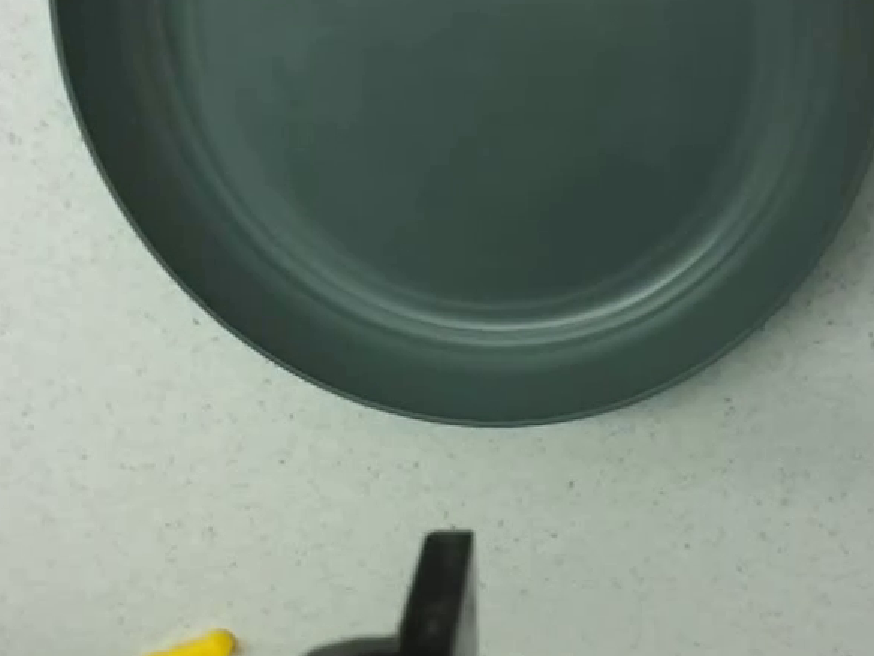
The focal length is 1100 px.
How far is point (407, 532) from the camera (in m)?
0.468
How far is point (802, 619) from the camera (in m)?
0.471
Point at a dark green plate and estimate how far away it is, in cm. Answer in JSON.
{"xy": [479, 111], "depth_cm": 36.9}
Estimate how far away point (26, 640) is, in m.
0.527
